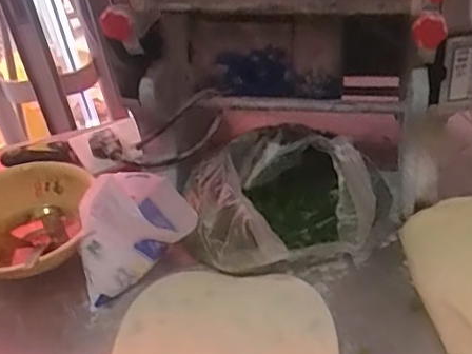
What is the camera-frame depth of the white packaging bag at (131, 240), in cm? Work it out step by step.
Opposite edges: (101, 174), (101, 306)
Physical span across the line of sight ≈ 13.9 cm
Span in the image = 306 − 174 = 132 px
Focal length ≈ 600 px
Depth = focal length × physical span ÷ span in the image = 600 × 13.9 ÷ 132 = 63.2 cm
